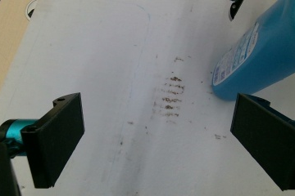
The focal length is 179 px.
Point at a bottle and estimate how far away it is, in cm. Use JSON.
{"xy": [264, 49], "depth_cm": 14.9}
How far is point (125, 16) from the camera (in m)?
0.298
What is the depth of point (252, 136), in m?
0.086
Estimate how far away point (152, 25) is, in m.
0.292
